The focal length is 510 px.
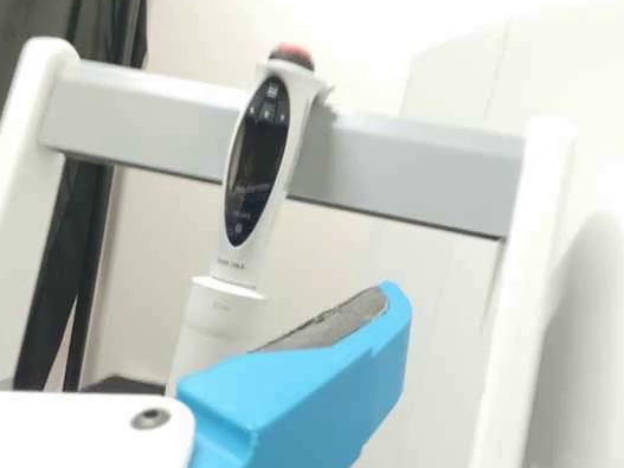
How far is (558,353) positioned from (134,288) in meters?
1.129

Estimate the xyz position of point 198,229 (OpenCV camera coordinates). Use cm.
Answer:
(-26.7, -1.1, 121.7)

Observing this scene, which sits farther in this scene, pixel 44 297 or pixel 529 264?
pixel 44 297

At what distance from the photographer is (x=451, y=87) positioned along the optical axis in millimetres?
425

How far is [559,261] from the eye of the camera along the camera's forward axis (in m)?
0.287

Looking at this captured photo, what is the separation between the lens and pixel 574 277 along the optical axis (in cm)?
27.5

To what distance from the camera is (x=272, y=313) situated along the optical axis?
113.5 centimetres

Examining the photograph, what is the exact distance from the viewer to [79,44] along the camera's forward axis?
111.8 centimetres

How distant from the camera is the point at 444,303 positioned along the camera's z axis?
375 millimetres

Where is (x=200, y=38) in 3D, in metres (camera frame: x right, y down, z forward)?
(-0.252, -0.445, 1.178)

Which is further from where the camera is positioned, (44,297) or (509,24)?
(44,297)

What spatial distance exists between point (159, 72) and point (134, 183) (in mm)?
265

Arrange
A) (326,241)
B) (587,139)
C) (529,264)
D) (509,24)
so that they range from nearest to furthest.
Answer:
(529,264) < (587,139) < (509,24) < (326,241)

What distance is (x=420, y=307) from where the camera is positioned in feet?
1.335

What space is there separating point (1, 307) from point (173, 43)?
40.75 inches

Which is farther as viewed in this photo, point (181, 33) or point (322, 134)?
point (181, 33)

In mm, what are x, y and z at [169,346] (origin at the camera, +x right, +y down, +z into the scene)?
(-339, 270, 1244)

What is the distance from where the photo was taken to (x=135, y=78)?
282mm

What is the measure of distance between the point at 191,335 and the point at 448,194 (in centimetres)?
13.7

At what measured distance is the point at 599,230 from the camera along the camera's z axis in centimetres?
26.5

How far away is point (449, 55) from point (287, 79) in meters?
0.260

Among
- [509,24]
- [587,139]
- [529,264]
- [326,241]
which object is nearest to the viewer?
[529,264]

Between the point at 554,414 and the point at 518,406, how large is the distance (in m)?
0.066
